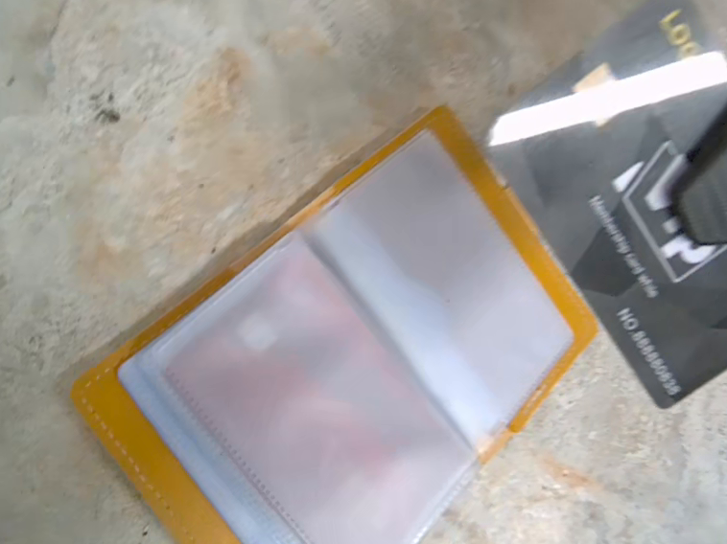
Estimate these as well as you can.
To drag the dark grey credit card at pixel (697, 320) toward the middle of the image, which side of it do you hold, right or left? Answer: left
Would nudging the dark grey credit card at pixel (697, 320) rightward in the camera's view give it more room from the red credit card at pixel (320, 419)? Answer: yes
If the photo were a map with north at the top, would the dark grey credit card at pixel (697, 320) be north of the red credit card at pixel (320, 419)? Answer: yes
